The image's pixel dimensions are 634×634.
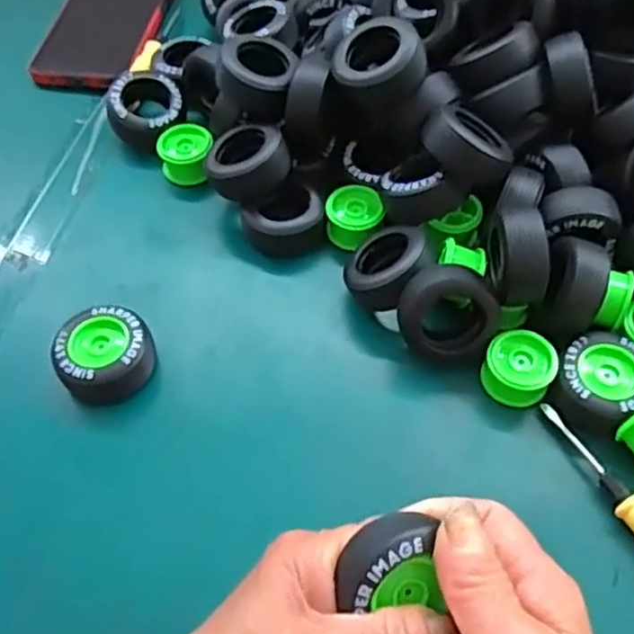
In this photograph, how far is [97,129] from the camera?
1.582 ft

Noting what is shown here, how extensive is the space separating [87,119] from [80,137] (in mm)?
19

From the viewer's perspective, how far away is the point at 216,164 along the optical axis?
1.334 feet

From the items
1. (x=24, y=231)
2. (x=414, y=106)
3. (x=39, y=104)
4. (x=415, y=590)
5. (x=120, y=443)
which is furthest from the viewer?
(x=39, y=104)

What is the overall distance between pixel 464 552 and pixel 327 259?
8.57 inches

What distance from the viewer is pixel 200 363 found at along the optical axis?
37.4 centimetres

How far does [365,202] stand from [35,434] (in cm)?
21.8

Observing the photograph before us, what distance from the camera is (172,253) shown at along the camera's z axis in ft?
1.393

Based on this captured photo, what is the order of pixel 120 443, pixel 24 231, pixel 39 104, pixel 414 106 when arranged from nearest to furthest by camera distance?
1. pixel 120 443
2. pixel 414 106
3. pixel 24 231
4. pixel 39 104

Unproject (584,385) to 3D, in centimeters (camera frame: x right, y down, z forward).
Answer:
(13.0, 3.3, 34.1)

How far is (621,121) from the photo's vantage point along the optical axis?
1.306 feet

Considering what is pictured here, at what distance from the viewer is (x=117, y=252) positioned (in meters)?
0.424

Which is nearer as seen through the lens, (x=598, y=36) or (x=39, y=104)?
(x=598, y=36)

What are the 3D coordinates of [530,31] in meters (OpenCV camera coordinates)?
(0.115, -0.154, 0.390)

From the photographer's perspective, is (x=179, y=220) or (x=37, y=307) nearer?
(x=37, y=307)

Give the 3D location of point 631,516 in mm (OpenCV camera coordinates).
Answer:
(141, 90, 314)

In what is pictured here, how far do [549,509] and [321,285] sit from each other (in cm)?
16.9

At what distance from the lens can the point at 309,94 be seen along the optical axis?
0.396m

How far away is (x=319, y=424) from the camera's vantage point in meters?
0.349

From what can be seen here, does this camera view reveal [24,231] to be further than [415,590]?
Yes

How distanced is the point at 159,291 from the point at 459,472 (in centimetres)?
19.4

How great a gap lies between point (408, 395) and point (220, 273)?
13.0 cm

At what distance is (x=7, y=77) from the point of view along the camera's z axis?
0.513 m
